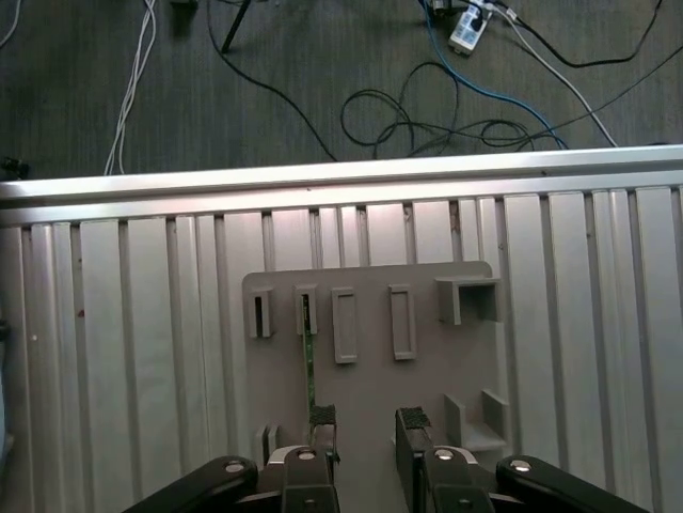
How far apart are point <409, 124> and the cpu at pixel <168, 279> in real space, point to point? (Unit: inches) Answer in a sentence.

I'd need a view that shows the cpu, and this one doesn't.

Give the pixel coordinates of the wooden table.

The camera can't see the wooden table from here.

